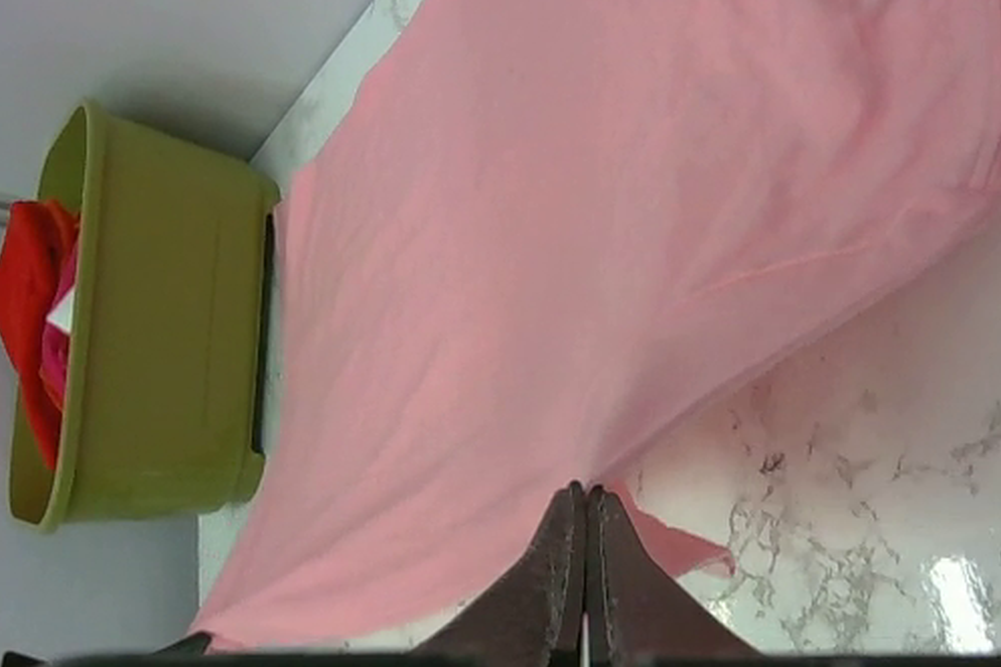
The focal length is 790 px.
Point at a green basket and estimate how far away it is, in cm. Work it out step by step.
Position in the image: (162, 377)
Edge pixels: (131, 516), (170, 137)
Size in the image = sqrt((170 - 131)^2 + (516 - 137)^2) = 381 px
Physical size: about 33.8 cm
Depth = focal length * physical size / size in the image = 790 * 33.8 / 381 = 70.1 cm
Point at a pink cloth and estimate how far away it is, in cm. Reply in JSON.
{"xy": [649, 146], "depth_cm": 38.9}
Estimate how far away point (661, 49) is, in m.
0.389
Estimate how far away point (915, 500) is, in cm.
28.9
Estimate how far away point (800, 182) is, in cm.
31.9
